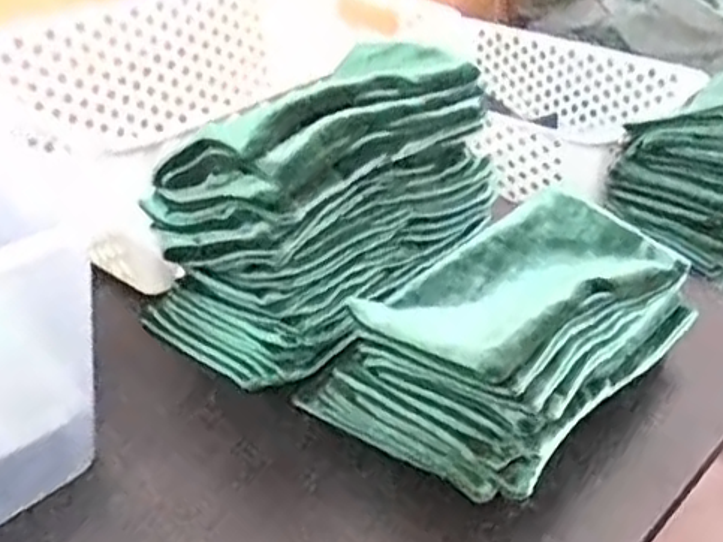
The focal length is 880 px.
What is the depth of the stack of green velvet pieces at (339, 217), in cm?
50.4
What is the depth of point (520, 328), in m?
0.424
